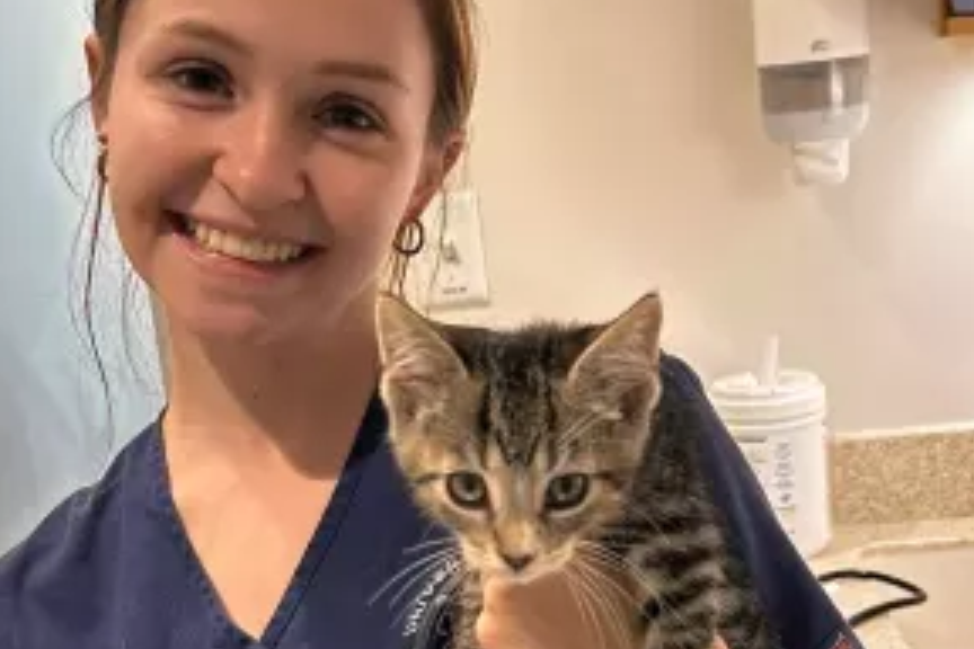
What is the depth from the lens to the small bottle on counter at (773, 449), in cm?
216.0
